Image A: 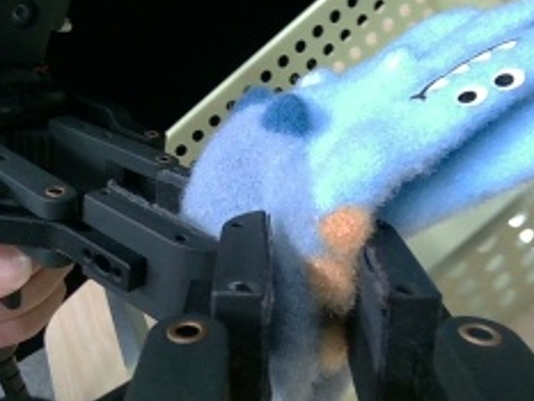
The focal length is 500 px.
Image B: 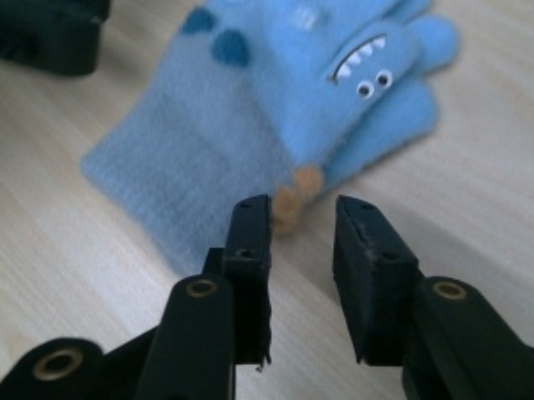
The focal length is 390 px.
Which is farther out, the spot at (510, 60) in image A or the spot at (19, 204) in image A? the spot at (19, 204) in image A
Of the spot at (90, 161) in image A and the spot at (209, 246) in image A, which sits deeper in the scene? the spot at (90, 161) in image A
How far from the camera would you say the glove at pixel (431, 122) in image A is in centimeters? 9.0 centimetres
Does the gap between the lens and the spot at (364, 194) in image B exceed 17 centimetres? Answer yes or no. no
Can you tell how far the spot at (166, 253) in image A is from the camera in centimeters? 11.4 centimetres
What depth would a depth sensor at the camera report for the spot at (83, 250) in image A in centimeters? 12.3 centimetres
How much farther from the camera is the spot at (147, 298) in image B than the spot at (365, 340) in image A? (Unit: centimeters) 6.0 centimetres
